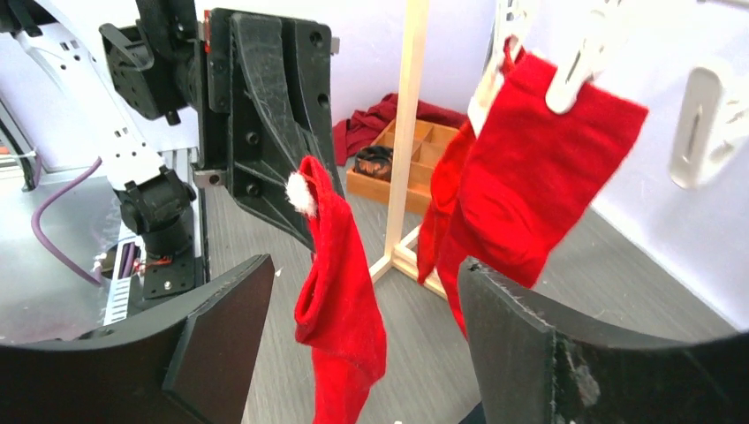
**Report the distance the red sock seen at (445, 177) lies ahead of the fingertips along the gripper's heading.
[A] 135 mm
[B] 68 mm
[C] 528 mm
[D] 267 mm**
A

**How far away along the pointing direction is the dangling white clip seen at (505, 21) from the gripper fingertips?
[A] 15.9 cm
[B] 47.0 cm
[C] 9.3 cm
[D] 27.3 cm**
A

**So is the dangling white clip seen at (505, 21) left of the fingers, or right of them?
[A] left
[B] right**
B

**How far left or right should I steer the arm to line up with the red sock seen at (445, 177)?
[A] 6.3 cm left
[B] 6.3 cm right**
B

